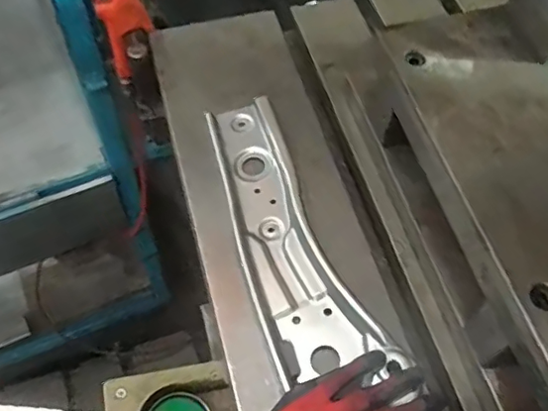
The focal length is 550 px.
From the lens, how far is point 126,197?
3.228ft

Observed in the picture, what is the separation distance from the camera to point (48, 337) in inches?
53.32

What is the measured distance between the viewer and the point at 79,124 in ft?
3.234

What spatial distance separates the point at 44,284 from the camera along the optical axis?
1.422 meters

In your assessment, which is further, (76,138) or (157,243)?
(157,243)

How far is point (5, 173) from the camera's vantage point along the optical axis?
3.090 feet

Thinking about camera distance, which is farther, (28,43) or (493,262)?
(28,43)

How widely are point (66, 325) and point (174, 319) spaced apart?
270 millimetres

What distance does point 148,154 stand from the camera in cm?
92.3

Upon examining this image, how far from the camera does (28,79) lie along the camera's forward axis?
1047 mm

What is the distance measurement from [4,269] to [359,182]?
2.356 ft

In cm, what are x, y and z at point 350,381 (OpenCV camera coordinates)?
(6.3, 14.6, 44.9)

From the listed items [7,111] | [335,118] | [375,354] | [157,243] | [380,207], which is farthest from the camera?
[157,243]

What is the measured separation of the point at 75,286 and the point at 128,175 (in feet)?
1.938

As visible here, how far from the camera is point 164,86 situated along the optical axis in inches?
26.74

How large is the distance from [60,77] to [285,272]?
0.734 metres

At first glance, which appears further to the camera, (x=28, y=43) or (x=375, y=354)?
(x=28, y=43)

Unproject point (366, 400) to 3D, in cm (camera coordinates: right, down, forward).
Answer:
(7.4, 15.8, 43.8)

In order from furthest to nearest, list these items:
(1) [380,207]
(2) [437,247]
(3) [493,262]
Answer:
1. (1) [380,207]
2. (2) [437,247]
3. (3) [493,262]

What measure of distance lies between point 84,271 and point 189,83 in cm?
91.3

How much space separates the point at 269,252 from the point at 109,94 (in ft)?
1.336

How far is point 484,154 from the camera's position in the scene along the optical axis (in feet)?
1.520

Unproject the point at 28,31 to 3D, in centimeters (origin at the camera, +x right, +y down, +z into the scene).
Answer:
(-48.1, -33.9, 109.8)
